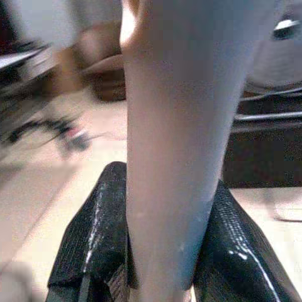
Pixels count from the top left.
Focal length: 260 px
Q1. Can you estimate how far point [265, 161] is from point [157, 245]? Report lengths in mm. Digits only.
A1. 1028

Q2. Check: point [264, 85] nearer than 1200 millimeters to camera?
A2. Yes

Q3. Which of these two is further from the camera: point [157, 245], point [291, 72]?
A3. point [291, 72]

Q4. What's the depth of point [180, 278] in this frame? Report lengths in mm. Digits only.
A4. 68

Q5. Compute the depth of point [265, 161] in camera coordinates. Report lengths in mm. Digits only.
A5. 995

